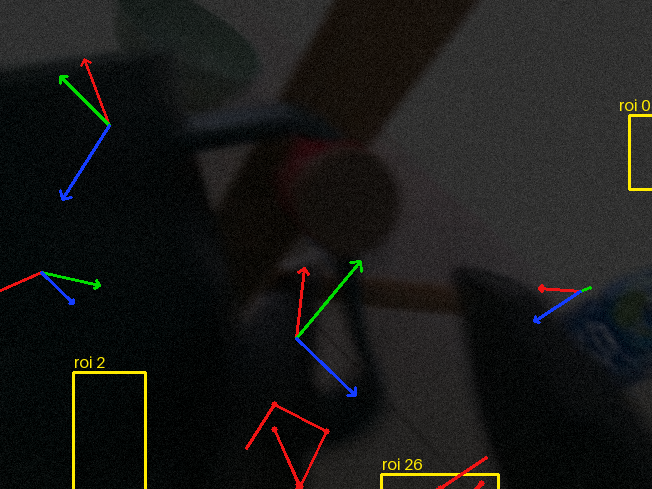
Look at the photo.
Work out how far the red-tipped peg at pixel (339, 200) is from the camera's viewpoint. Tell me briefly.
Somewhere near 72 millimeters.

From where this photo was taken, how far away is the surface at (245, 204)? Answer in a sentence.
I'd say 105 millimeters.

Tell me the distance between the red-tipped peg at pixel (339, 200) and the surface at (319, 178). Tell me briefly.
Somewhere around 5 millimeters.

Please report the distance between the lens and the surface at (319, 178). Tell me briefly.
Close to 70 millimeters.

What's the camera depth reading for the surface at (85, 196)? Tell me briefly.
Roughly 54 millimeters.

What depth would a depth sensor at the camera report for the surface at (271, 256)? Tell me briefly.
Approximately 112 millimeters.

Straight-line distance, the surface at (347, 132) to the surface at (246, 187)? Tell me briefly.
Looks like 27 millimeters.

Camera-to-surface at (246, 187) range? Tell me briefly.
Around 104 millimeters.

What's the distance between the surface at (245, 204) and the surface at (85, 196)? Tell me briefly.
Roughly 52 millimeters.

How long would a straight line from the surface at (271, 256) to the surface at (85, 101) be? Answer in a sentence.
They're about 65 millimeters apart.

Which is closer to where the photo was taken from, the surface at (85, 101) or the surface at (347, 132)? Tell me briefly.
The surface at (85, 101).

